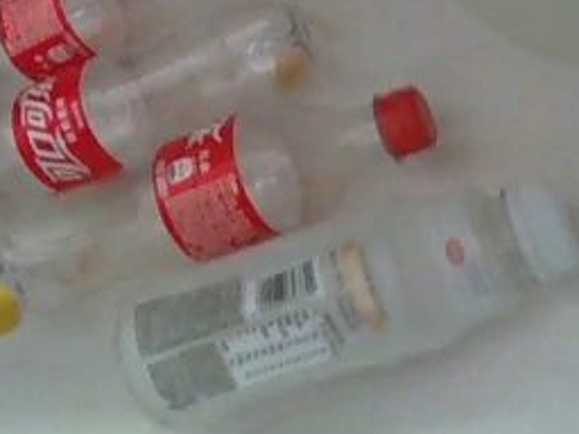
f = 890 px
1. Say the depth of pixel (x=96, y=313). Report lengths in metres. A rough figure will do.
Roughly 0.49 m.
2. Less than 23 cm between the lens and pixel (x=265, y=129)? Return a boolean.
false
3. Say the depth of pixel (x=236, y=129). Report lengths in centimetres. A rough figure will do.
41 cm, roughly.
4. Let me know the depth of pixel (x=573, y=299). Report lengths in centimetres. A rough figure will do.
Maybe 38 cm.
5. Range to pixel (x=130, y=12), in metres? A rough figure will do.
Estimated at 0.48 m.
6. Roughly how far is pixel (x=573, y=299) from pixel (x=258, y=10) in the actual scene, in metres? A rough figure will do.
The distance is about 0.20 m.
